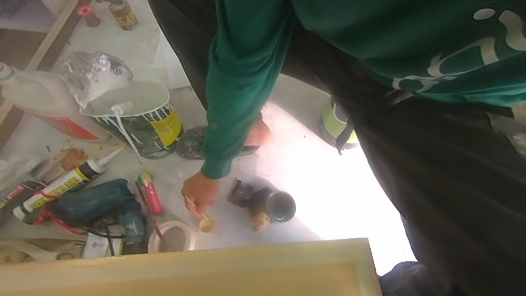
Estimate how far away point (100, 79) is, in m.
0.469
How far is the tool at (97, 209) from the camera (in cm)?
59.6
